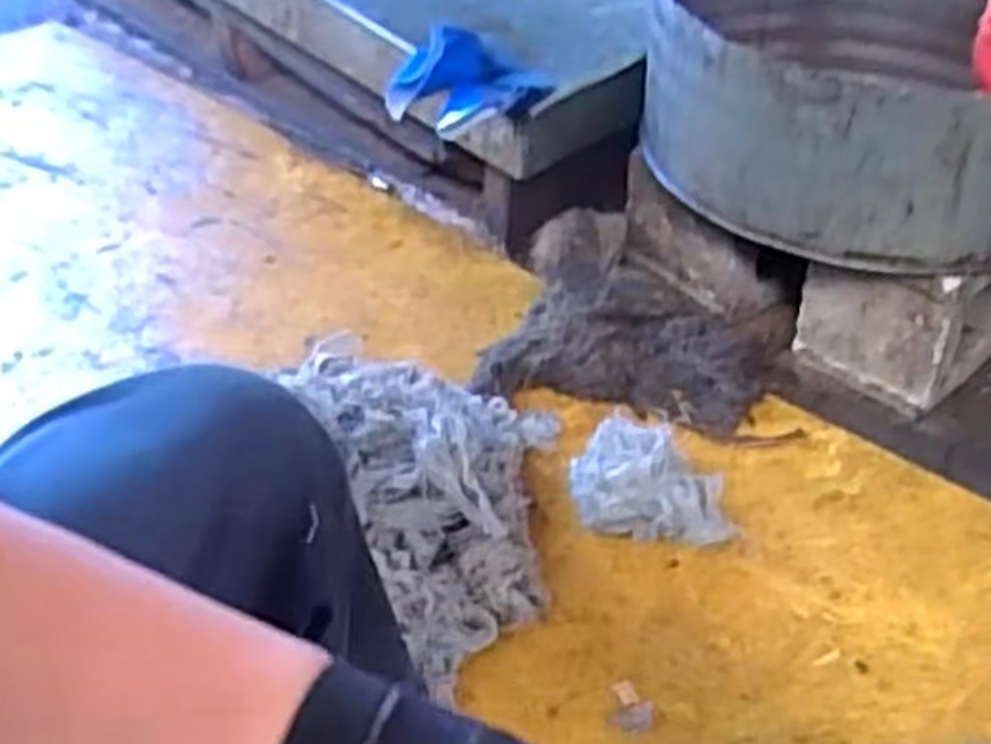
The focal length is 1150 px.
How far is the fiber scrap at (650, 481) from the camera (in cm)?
115.1
